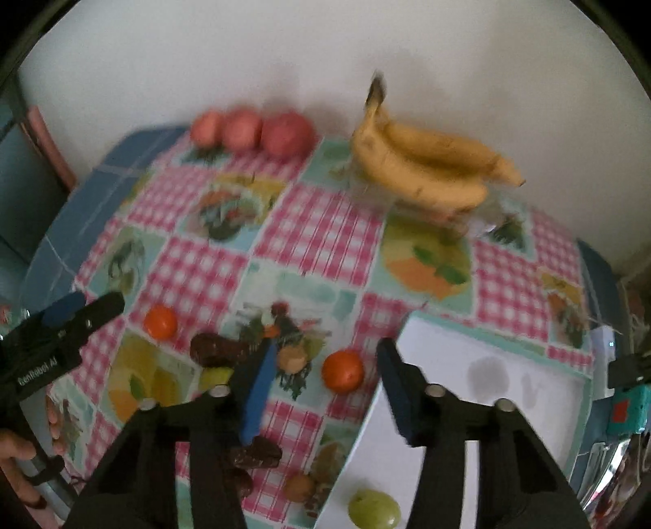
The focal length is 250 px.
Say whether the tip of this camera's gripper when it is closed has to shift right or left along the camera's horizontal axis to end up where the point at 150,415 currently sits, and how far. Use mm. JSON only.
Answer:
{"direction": "left", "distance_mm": 60}

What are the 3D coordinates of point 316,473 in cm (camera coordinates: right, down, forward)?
(-0.7, 16.9, 17.0)

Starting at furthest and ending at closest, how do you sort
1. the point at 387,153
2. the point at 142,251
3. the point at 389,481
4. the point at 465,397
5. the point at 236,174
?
1. the point at 236,174
2. the point at 142,251
3. the point at 387,153
4. the point at 465,397
5. the point at 389,481

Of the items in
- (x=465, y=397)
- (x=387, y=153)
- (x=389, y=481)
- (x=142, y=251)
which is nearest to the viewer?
(x=389, y=481)

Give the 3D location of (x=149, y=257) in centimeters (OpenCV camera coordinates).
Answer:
(-22.2, -2.8, 26.2)

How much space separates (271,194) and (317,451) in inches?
11.37

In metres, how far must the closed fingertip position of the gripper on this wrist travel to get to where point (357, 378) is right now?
0.075

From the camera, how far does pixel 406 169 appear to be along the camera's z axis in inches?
8.98

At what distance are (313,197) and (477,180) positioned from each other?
0.202m

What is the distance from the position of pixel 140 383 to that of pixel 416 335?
11.31 inches

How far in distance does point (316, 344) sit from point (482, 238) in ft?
0.817

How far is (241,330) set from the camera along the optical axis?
0.227m

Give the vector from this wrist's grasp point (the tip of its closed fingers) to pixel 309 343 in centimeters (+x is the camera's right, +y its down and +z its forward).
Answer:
(-1.4, 2.1, 9.4)

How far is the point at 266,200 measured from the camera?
0.963 ft

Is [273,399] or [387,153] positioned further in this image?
[387,153]

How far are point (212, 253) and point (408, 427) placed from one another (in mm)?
259

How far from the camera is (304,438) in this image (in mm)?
185

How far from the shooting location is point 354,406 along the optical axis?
0.647 feet

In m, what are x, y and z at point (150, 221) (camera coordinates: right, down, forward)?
(-0.246, -0.083, 0.286)

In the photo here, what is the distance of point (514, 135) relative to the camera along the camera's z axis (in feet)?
0.782

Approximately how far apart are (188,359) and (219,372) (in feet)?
0.194

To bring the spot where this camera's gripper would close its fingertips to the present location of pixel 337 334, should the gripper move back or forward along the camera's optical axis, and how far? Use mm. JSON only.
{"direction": "forward", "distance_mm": 96}

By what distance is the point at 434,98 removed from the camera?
0.255 meters

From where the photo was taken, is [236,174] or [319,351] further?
[236,174]

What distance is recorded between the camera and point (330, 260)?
254mm

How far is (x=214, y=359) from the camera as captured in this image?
7.54 inches
